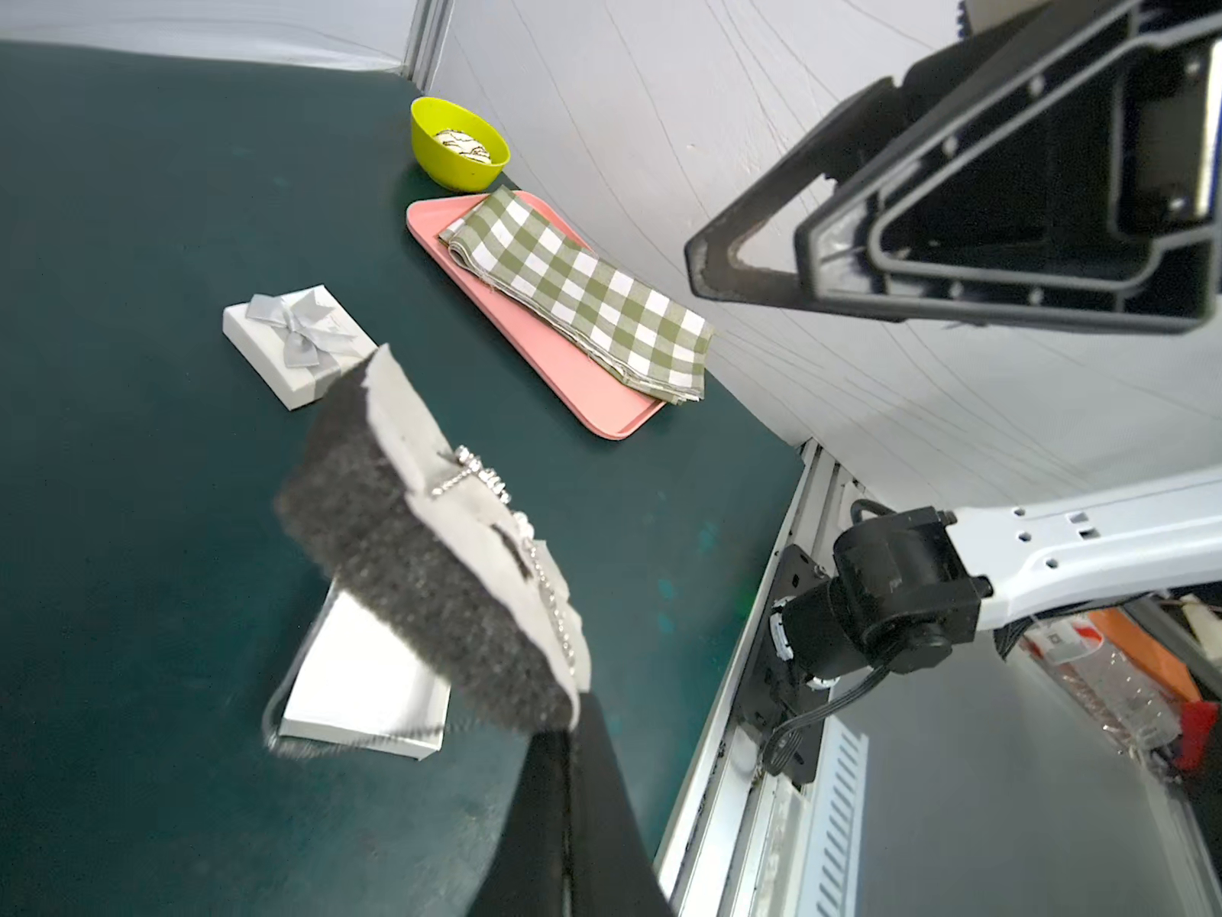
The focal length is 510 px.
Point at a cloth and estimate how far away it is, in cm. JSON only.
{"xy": [642, 335], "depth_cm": 58.0}
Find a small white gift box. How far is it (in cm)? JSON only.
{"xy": [295, 332], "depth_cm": 34.2}
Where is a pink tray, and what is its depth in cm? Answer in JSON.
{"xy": [611, 409], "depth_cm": 49.5}
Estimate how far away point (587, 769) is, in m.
0.075
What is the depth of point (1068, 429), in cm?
53.4
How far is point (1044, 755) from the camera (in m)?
0.519
